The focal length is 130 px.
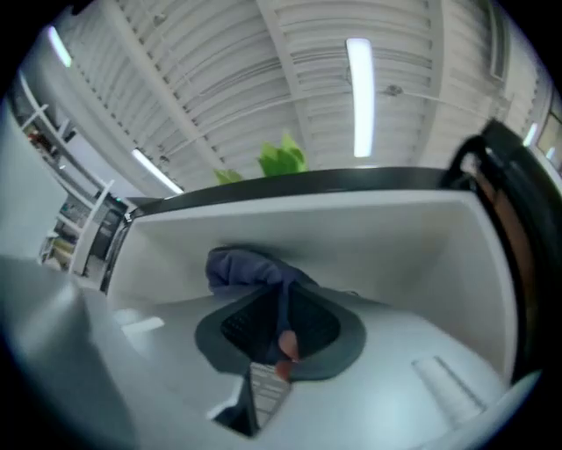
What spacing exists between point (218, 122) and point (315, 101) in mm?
1320

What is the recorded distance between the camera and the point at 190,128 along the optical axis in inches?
58.40

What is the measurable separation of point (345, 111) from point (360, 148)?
21.40 inches

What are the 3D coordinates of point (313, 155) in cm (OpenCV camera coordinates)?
(42.9, -87.2, 167.0)

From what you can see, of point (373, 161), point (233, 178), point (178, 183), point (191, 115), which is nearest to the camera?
point (233, 178)

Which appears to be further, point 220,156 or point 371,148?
point 220,156

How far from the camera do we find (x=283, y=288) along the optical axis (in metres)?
0.10

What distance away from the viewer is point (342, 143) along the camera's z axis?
5.363 ft

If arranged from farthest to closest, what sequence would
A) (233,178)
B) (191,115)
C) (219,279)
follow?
(191,115), (233,178), (219,279)

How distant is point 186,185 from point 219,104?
2.08 meters

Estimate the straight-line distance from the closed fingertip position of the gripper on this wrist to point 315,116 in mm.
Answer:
1895

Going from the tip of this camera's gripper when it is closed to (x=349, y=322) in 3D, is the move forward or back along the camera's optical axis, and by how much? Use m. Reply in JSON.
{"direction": "back", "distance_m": 0.055}

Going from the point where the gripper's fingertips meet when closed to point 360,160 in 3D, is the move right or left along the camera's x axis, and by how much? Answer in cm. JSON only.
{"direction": "right", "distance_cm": 125.3}

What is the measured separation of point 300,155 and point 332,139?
5.986 feet

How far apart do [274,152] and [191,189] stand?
3.36 meters

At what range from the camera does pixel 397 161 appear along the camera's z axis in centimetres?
165.2

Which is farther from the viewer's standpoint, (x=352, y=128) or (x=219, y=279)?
(x=352, y=128)

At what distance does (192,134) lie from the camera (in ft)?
5.05

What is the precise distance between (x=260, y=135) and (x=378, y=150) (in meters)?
1.77

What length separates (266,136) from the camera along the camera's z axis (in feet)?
5.49

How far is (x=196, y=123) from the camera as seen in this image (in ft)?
4.88

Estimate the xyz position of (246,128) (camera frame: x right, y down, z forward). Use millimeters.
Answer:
(-485, -1248, 1584)

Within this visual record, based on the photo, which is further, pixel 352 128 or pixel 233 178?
pixel 352 128

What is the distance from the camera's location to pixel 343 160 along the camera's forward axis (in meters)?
1.86

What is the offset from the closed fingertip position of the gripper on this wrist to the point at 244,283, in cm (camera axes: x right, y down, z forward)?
(-2.5, 0.3, 0.0)

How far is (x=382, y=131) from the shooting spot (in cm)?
134.6

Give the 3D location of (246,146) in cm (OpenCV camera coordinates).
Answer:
(-53.6, -111.0, 182.9)
